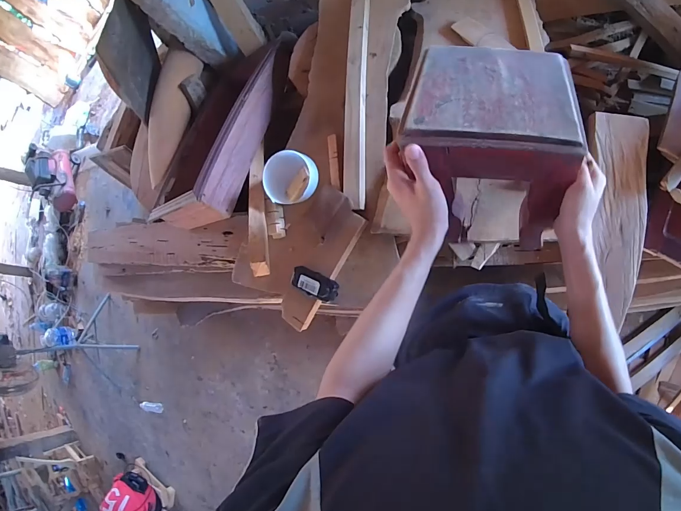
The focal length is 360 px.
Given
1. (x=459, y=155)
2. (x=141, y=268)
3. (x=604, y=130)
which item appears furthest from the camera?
(x=141, y=268)

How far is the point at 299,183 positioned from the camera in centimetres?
79.2

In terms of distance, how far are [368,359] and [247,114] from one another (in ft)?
2.308

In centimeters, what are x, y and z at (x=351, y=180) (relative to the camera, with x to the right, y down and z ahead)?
(2.2, -16.1, 77.1)

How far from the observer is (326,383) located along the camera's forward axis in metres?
0.479

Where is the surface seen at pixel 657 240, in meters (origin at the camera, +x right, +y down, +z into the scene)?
(0.640, -0.019, 0.533)

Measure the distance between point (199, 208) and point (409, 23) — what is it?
73.0 centimetres

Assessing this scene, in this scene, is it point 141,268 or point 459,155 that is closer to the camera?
point 459,155

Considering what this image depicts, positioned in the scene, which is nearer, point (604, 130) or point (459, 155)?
point (459, 155)

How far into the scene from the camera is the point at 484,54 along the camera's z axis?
45.3 centimetres

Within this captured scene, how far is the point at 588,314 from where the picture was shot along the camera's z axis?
394 millimetres

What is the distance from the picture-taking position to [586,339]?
393mm

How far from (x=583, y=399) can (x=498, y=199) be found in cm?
49.5

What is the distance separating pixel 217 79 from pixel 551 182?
1.185 meters

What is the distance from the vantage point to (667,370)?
44.09 inches

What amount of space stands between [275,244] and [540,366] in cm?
66.7

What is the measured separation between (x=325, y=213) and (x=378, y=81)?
1.107 ft

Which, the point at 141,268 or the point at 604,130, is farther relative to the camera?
the point at 141,268

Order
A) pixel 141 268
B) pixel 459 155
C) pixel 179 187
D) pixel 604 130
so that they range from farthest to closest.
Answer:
pixel 141 268 > pixel 179 187 > pixel 604 130 > pixel 459 155

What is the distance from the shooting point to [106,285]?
4.628ft

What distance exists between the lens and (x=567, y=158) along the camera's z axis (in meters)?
0.359

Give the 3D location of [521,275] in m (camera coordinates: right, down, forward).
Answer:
(0.390, 0.048, 0.719)

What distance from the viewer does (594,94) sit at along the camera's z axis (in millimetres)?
762
